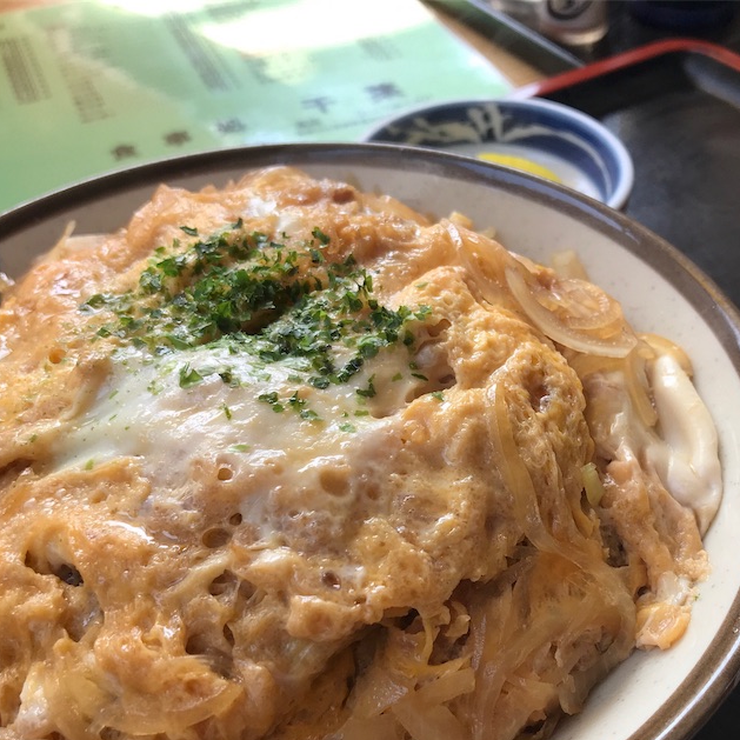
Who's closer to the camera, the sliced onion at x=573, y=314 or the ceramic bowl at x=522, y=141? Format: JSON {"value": "sliced onion"}
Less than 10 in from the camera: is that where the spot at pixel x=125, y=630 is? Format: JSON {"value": true}
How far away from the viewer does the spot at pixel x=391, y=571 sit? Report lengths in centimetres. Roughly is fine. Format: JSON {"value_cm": 20}
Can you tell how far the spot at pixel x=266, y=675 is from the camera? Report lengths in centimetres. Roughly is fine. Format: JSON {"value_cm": 19}
